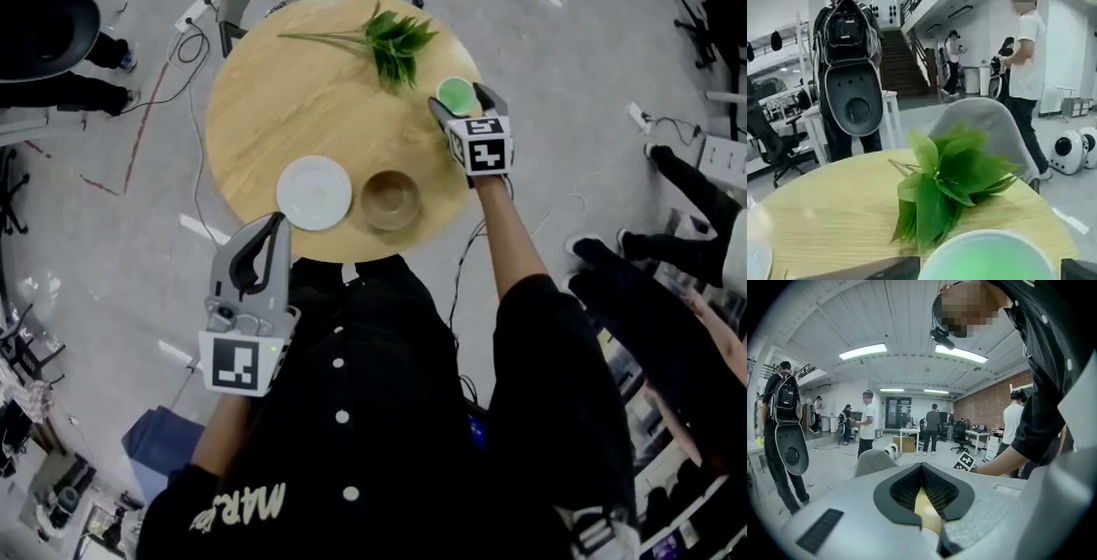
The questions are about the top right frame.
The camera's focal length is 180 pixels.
What distance separates the spot at pixel <850, 77> from the camera?
Options: 1188mm | 1681mm
Answer: 1188mm
Estimate the true distance between the spot at pixel <978, 155> and the spot at pixel <850, 77>.
Options: 364mm | 200mm | 660mm | 1198mm
Answer: 1198mm
Distance between the spot at pixel <860, 166> and the spot at pixel <835, 228> please
Options: 371mm | 723mm | 97mm | 190mm
Answer: 190mm
From this vantage point, how far off is the spot at pixel <978, 155>?
Options: 399mm | 837mm | 1756mm | 190mm
Answer: 190mm
How much farther from the viewer is the spot at pixel <960, 113> than the spot at pixel <860, 166>?
Options: 445mm | 134mm | 810mm | 244mm
Answer: 244mm
What distance is the spot at pixel <1090, 29> from the camera at?
Options: 5627mm | 2840mm
Answer: 2840mm
Which is closer to the camera if you compare the spot at pixel <835, 228> and the spot at pixel <1052, 28>?
Options: the spot at pixel <835, 228> | the spot at pixel <1052, 28>
Answer: the spot at pixel <835, 228>
